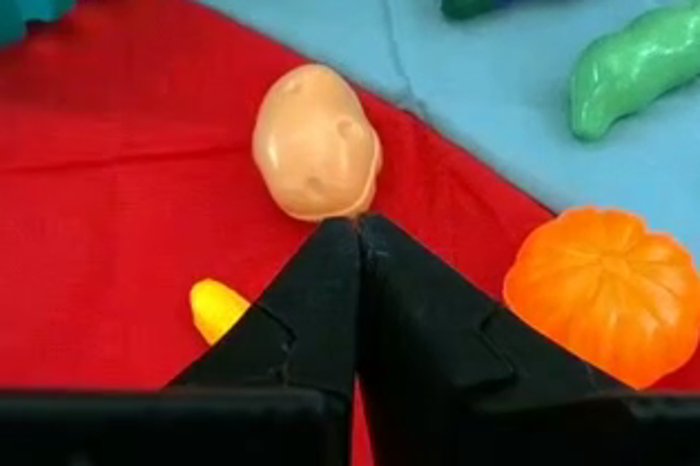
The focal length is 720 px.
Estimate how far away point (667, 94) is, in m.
0.266
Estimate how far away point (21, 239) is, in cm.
26.6
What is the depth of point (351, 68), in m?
0.298
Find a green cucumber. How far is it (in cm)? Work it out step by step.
Position in the image: (672, 54)
Edges: (646, 11), (682, 85)
Apparent span = √((682 − 646)² + (85 − 11)²) = 82 px
Actual span ≈ 3.0 cm
Depth = focal length × actual span / apparent span = 720 × 3.0 / 82 = 26.3 cm
